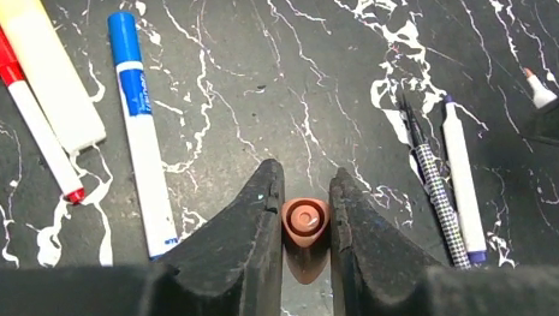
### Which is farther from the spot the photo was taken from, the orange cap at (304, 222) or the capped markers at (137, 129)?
the capped markers

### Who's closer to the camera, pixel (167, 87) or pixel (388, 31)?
pixel (167, 87)

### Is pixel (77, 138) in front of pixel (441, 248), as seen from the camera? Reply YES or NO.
YES

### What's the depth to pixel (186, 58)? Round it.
roughly 13 inches

